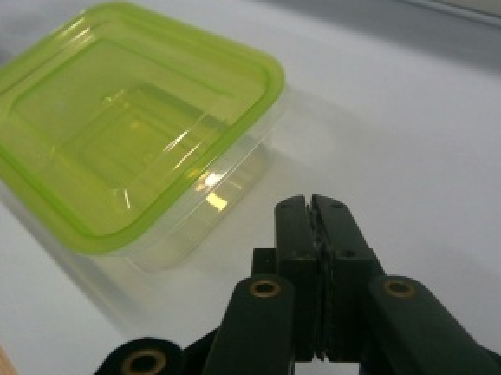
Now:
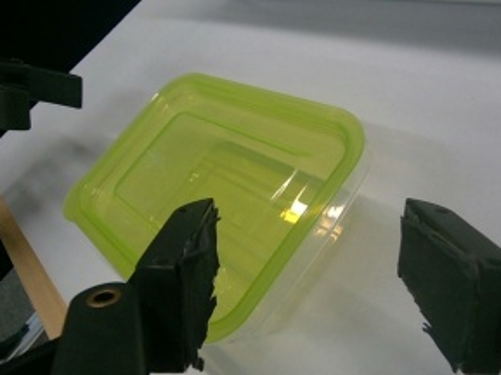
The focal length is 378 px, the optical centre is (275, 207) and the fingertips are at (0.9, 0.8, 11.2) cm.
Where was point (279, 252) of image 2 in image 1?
[174, 186]
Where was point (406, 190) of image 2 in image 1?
[316, 151]
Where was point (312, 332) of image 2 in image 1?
[208, 268]
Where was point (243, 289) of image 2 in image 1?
[136, 218]
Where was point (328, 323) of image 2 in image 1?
[225, 261]
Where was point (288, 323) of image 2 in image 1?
[187, 260]
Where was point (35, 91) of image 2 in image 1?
out of view
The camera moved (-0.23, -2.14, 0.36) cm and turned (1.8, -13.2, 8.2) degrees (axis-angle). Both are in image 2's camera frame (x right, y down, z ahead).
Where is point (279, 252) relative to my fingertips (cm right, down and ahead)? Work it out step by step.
Same point in image 1: (174, 186)
Lens distortion: small
Corrected for the turn = (174, 186) rotated by (-1.8, 13.2, -8.2) degrees = (262, 206)
Disparity in y = 206 - 252 = -46 px
Pixels from centre = 206 - 207 = -1 px
Depth = (focal length × move down - pixels from centre × move ahead) / disparity = (378 × (-2.14) - (-1) × 0.36) / (-46) = (-808.92 - (-0.36)) / (-46) = -808.56 / (-46) = 17.6 cm
Right of the camera = (x - centre x) × depth / focal length = (279 - 275) × 17.6 / 378 = 0.2 cm
Down from the camera = (y - centre y) × depth / focal length = (252 - 207) × 17.6 / 378 = 2.1 cm
Offset = (right, down, depth) - fingertips = (0.2, 2.1, 17.6) - (0.9, 0.8, 11.2) = (-0.7, 1.3, 6.4) cm
Between the fingers? no
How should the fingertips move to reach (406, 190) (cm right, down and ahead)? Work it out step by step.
Same point in image 1: (316, 151)
Lens distortion: small
Corrected for the turn = (316, 151) rotated by (-1.8, 13.2, -8.2) degrees = (399, 149)
Disparity in y = 149 - 190 = -41 px
Pixels from centre = 149 - 207 = -58 px
Depth = (focal length × move down - pixels from centre × move ahead) / disparity = (378 × (-2.14) - (-58) × 0.36) / (-41) = (-808.92 - (-20.88)) / (-41) = -788.04 / (-41) = 19.2 cm
Right of the camera = (x - centre x) × depth / focal length = (406 - 275) × 19.2 / 378 = 6.7 cm
Down from the camera = (y - centre y) × depth / focal length = (190 - 207) × 19.2 / 378 = -0.9 cm
Offset = (right, down, depth) - fingertips = (6.7, -0.9, 19.2) - (0.9, 0.8, 11.2) = (5.8, -1.7, 8.0) cm
Between the fingers? no
